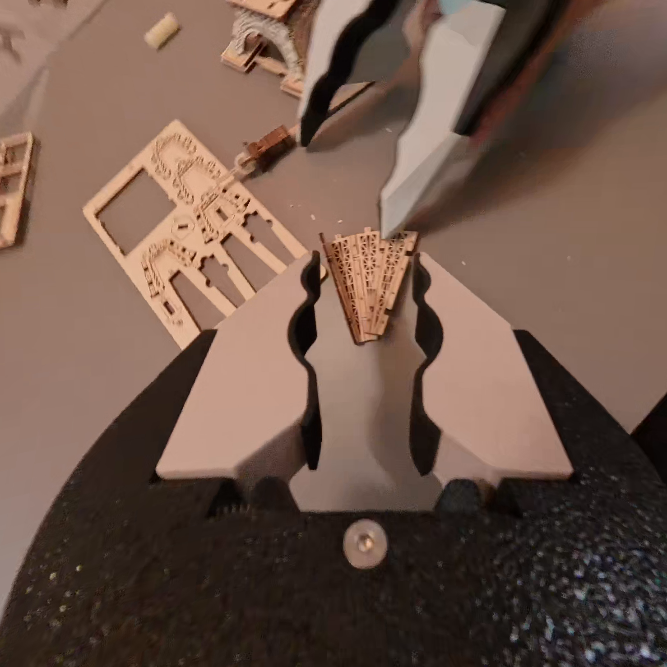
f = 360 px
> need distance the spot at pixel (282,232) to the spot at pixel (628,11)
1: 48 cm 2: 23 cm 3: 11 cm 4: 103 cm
2
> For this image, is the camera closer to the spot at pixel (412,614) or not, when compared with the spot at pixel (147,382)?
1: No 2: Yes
2
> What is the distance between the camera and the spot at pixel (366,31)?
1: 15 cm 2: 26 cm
1
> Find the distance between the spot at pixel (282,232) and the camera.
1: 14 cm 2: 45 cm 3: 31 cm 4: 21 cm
4
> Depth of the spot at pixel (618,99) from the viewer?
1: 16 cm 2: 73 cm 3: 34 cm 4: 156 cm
1
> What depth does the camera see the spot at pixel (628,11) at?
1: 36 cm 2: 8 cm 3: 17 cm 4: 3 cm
3
